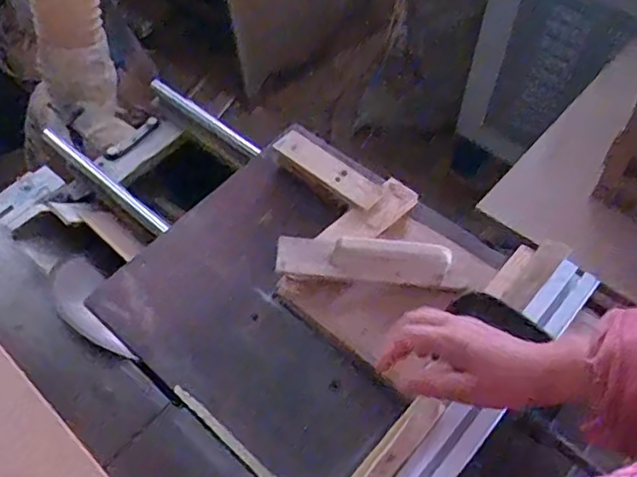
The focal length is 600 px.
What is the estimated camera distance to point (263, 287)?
675 mm

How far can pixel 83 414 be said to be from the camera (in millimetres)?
591

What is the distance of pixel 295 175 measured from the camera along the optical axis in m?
0.725

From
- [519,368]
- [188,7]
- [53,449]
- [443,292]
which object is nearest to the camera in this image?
[519,368]

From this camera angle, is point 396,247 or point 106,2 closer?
point 396,247

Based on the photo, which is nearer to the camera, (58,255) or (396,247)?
(396,247)

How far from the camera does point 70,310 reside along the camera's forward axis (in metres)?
0.646

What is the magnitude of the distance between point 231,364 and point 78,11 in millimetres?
668

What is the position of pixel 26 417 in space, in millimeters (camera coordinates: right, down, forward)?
(-287, 176, 579)

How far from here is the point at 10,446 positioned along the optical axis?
0.562 m

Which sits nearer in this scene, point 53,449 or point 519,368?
point 519,368

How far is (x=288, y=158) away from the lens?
0.734 metres

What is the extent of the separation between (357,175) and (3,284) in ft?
1.400

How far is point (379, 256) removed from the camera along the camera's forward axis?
617mm

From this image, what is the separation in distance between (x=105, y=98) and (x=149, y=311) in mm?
511

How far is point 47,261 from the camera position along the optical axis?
2.390 feet

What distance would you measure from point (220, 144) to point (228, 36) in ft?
2.941

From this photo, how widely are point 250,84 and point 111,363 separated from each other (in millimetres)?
1370

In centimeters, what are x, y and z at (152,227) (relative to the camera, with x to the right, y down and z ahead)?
(-21.4, -1.5, 76.6)

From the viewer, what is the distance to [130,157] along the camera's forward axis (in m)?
0.862

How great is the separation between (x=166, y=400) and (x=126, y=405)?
40 mm

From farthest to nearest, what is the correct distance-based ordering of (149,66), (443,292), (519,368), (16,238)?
(149,66) → (16,238) → (443,292) → (519,368)

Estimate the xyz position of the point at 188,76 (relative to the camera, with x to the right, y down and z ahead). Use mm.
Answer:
(-389, -487, 1788)
